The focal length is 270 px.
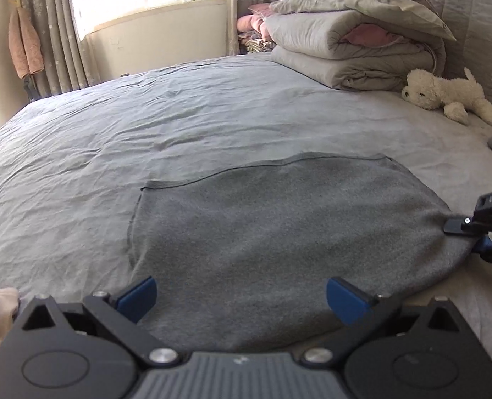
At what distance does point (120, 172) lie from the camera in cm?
38.7

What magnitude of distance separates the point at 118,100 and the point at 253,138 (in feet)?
2.097

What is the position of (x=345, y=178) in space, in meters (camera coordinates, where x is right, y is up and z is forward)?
(0.128, 0.029, 0.325)

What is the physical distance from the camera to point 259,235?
0.248 meters

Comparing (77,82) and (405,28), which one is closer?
(405,28)

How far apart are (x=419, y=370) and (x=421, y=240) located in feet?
0.723

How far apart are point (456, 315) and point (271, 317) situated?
135 mm

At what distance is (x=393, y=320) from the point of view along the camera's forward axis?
7.3cm

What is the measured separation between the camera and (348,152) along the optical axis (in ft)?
1.294

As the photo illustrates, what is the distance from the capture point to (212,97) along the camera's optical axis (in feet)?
2.210

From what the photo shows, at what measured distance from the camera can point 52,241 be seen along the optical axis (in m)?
0.271

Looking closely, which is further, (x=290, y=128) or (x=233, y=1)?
(x=233, y=1)

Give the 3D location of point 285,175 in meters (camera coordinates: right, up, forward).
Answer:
(0.048, 0.030, 0.327)

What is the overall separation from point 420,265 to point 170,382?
0.235 meters

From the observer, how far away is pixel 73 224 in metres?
0.293

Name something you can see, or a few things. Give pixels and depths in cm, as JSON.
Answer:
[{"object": "white plush toy", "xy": [446, 94], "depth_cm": 51.6}, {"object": "bed", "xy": [137, 136], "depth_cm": 50.1}, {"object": "grey cloth", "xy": [279, 236], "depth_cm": 24.4}]

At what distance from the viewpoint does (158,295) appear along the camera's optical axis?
0.641 feet

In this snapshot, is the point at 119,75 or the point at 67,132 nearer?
the point at 67,132
